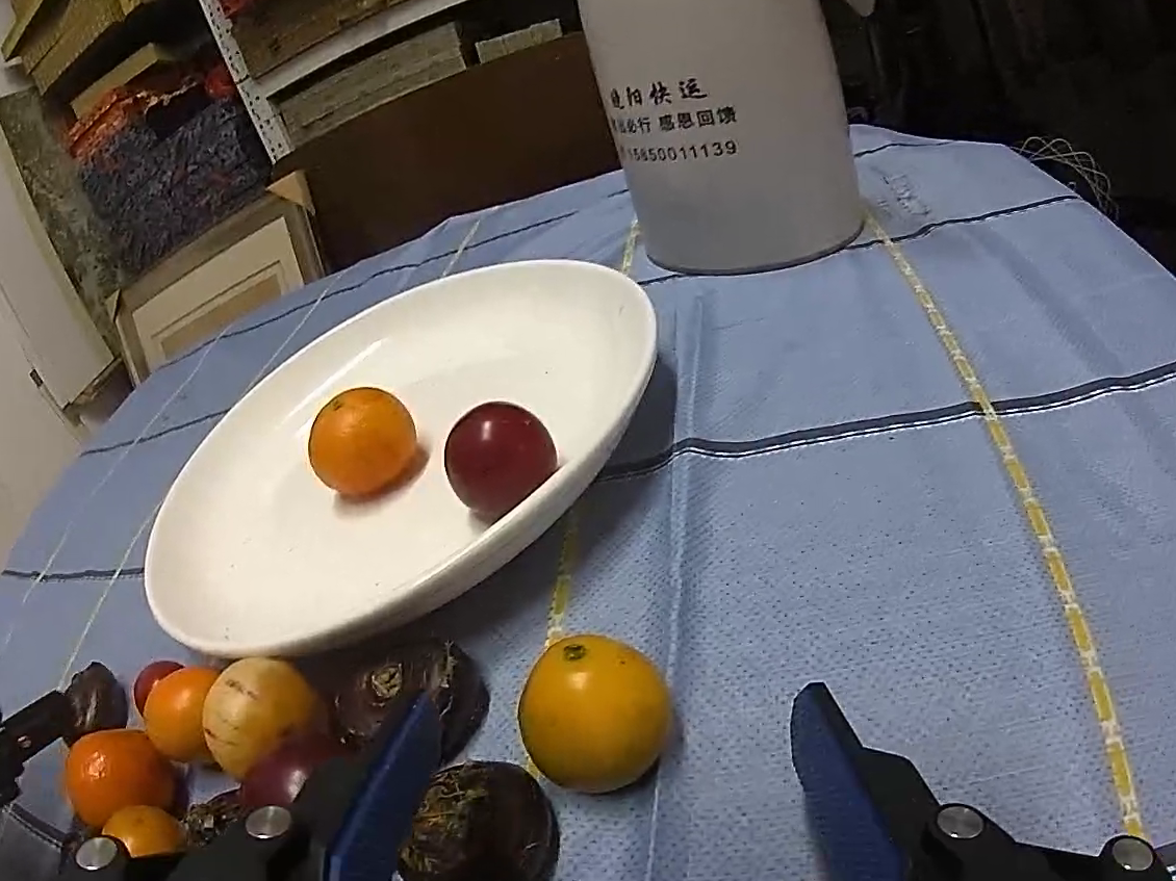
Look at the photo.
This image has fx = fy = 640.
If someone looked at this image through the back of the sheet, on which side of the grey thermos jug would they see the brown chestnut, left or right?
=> right
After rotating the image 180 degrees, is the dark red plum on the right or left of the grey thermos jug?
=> right
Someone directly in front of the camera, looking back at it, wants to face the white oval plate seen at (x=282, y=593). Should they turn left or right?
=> right
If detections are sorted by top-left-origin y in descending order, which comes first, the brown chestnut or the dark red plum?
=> the brown chestnut
